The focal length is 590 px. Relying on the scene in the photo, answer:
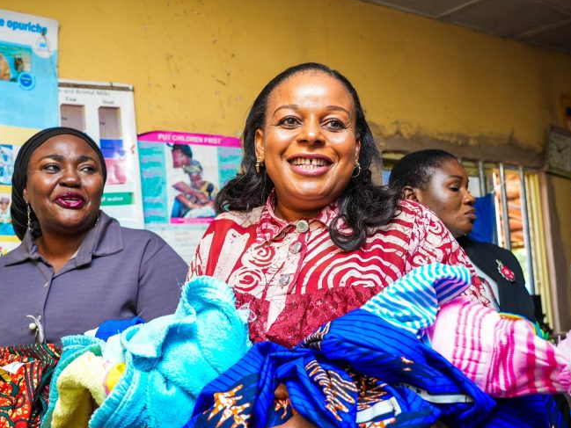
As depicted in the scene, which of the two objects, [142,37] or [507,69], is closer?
[142,37]

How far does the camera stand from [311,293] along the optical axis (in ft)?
4.46

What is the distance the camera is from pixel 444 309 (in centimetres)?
113

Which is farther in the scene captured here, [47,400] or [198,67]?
[198,67]

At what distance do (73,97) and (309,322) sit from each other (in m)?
2.42

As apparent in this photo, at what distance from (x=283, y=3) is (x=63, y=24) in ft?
5.30

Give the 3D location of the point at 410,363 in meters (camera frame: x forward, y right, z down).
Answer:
(1.03, 0.21, 0.26)

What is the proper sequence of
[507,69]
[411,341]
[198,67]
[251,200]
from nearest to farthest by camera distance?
[411,341] → [251,200] → [198,67] → [507,69]

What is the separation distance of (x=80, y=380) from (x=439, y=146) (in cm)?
435

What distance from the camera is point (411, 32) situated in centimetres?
500

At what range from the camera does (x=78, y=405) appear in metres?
1.17

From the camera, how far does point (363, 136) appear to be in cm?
175

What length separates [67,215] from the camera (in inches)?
87.0

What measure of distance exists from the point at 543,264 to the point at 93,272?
192 inches

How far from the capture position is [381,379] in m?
1.07

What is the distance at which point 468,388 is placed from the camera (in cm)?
104

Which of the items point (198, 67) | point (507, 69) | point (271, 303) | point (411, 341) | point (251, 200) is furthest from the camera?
point (507, 69)

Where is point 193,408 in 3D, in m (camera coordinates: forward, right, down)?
(1.10, -0.17, 0.37)

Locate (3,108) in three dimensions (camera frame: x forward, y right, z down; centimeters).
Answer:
(293, -143, -54)

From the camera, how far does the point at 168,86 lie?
359cm

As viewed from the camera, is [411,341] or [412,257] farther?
[412,257]

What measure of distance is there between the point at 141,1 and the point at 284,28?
3.57ft

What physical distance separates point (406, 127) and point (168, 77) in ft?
6.83
